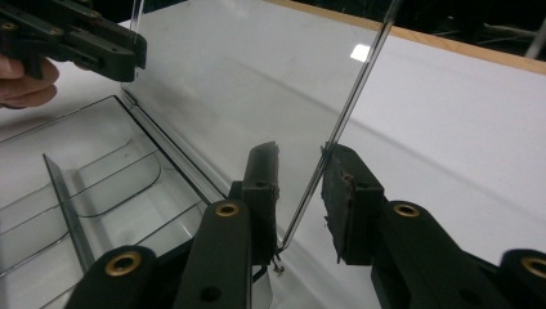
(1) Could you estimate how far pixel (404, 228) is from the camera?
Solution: Pixel (404, 228) sits about 6.5 cm away.
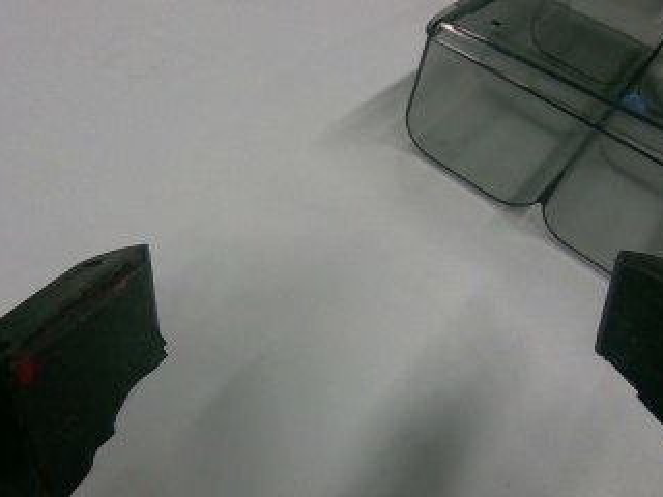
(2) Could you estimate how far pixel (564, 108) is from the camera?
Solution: Pixel (564, 108) sits about 13.3 cm away.
